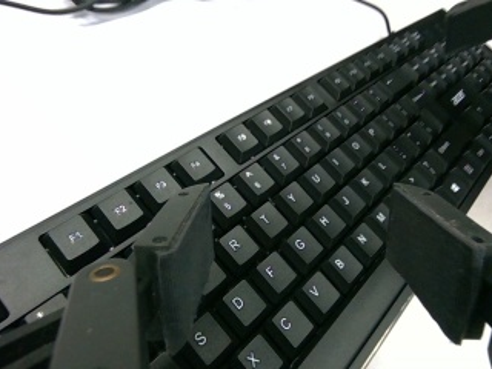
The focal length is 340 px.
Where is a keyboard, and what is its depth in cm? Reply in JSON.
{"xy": [392, 119], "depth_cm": 21.5}
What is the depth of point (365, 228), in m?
0.167
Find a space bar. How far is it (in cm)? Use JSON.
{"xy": [335, 349], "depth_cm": 13.5}
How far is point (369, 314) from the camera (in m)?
0.148
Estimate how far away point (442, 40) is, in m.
0.295
